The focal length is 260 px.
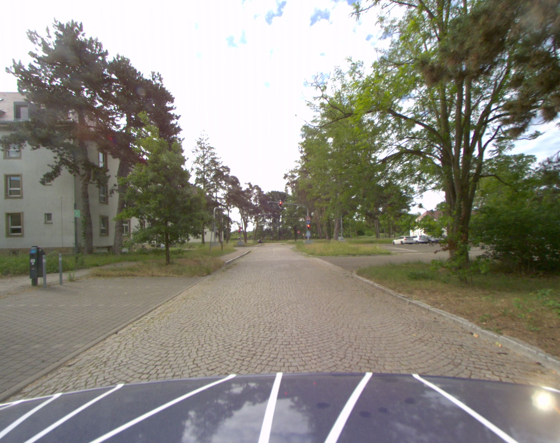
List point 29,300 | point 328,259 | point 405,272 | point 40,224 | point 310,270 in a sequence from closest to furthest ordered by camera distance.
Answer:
1. point 29,300
2. point 405,272
3. point 310,270
4. point 328,259
5. point 40,224

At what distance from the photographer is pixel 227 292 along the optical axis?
8.34 meters

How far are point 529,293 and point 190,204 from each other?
45.7 feet

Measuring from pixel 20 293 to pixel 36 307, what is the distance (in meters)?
2.64

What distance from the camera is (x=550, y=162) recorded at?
7.38 metres

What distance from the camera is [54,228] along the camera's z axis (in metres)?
23.8

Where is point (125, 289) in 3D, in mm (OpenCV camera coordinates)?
(-5472, 2425, 9221)

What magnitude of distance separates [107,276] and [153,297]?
16.4ft

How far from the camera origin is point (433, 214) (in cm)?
725

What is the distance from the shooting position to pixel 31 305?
701 cm

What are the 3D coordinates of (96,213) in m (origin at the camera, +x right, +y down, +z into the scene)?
(-18.55, -0.75, 26.93)

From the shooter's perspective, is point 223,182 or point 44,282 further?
point 223,182

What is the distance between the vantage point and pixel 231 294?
25.8 feet

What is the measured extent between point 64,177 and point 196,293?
2371 centimetres

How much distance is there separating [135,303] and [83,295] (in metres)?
2.47

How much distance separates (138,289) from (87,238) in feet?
52.2

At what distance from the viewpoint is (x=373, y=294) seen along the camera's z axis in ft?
25.8

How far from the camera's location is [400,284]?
7.78 metres

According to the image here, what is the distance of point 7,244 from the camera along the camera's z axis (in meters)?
23.6

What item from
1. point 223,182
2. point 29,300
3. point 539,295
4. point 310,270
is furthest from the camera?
point 223,182

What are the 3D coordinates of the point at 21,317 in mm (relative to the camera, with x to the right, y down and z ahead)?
(-5965, 2229, 5972)

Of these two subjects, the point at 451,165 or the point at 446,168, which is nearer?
the point at 446,168

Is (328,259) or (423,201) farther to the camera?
(328,259)
